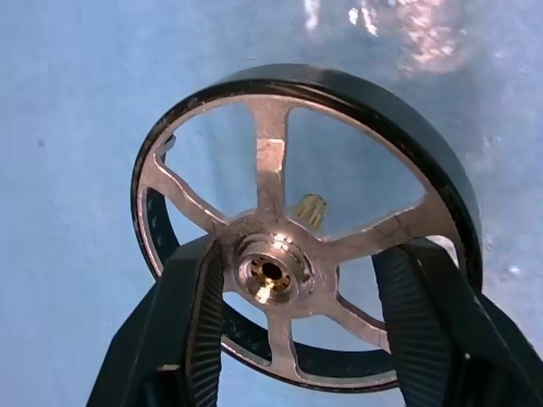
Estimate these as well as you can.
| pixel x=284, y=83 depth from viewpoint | 8.0 centimetres |
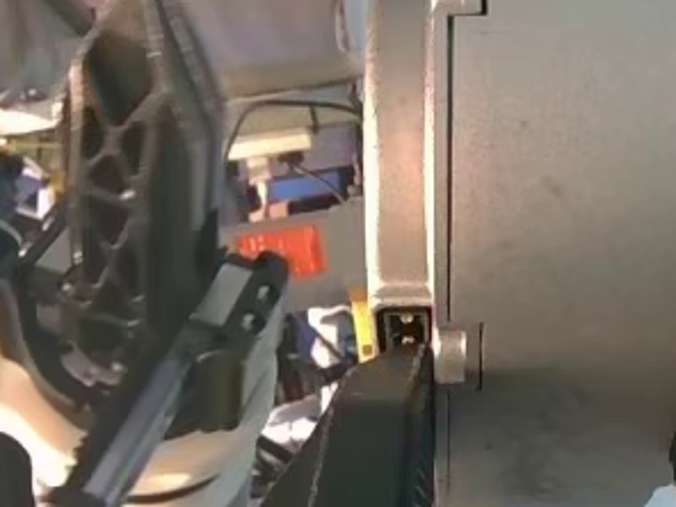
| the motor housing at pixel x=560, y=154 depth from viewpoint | 8.3 centimetres |
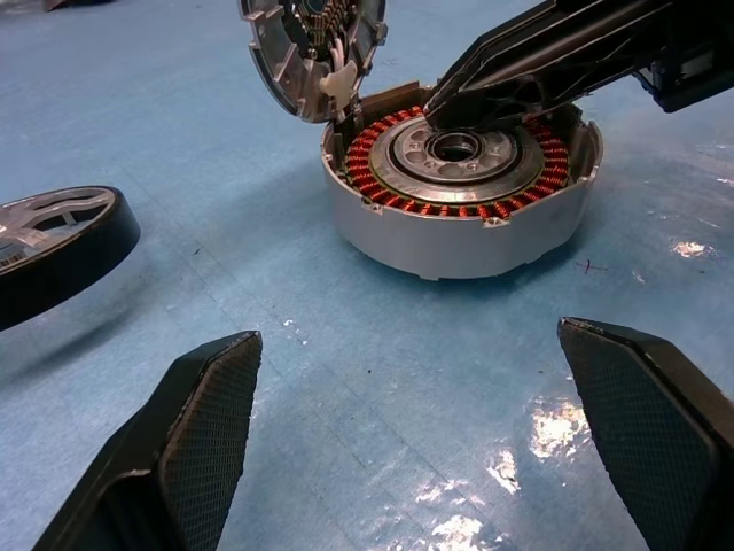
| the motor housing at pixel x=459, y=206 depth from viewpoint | 14.3 centimetres |
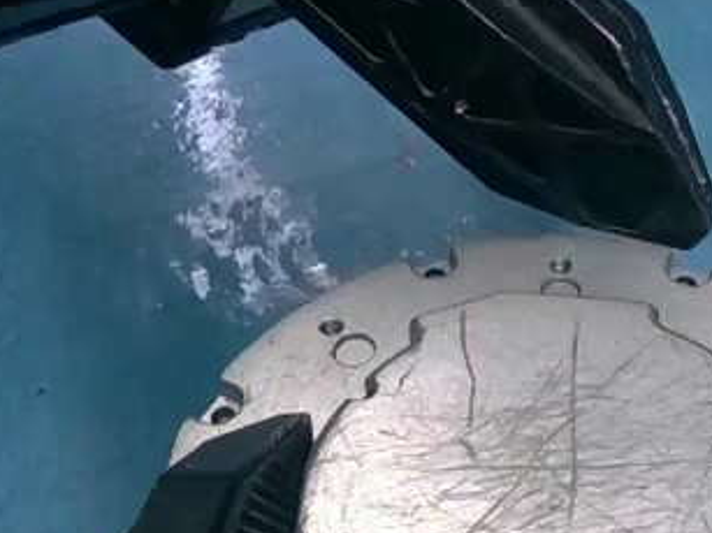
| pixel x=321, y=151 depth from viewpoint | 20.7 centimetres |
